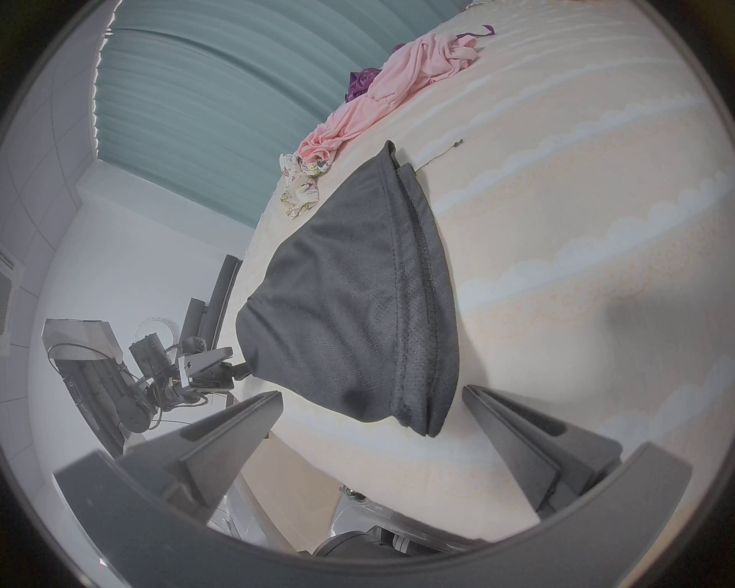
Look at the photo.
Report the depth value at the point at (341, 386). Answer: approximately 4.7 inches
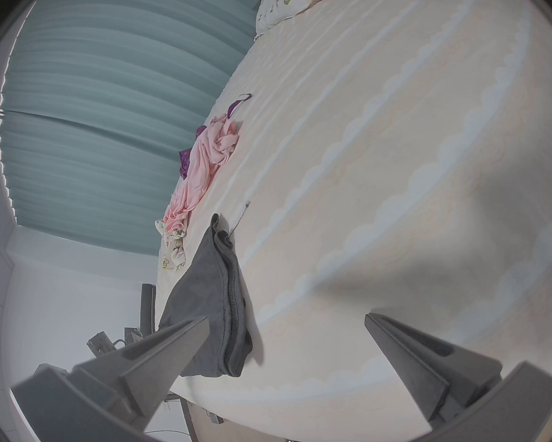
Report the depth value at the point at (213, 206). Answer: approximately 14.0 inches
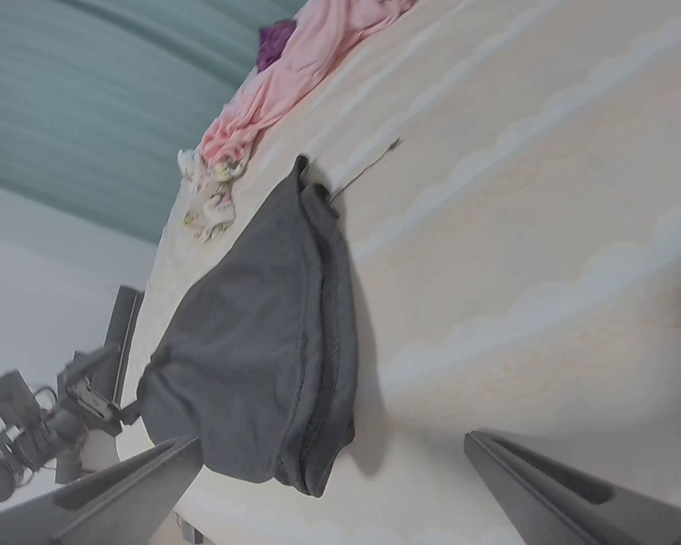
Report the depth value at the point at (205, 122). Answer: approximately 60.3 inches
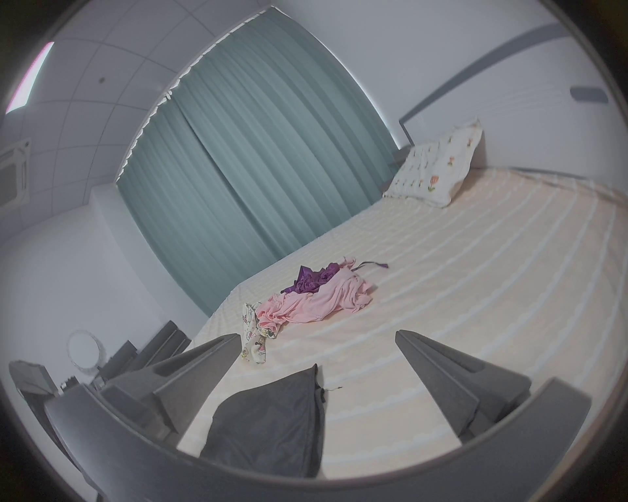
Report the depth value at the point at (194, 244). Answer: approximately 74.1 inches
